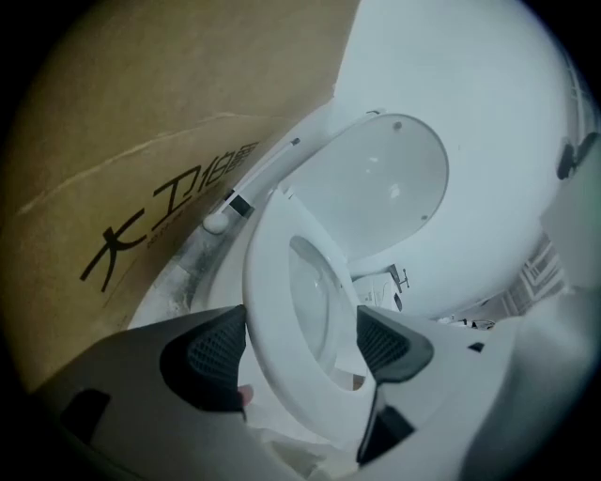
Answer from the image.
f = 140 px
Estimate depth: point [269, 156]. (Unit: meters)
0.500 metres.
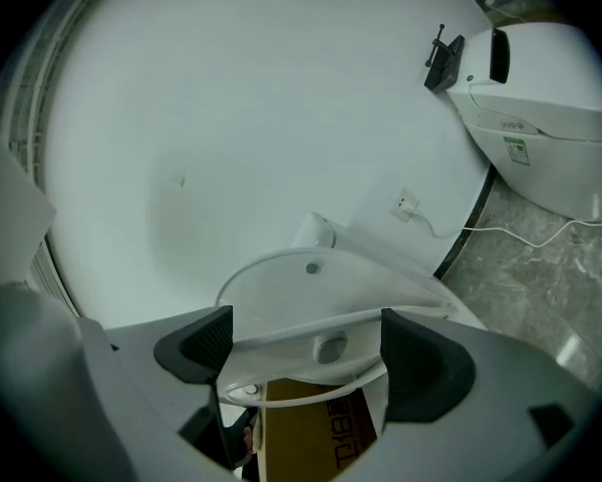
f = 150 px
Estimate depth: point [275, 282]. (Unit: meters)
0.191 metres.
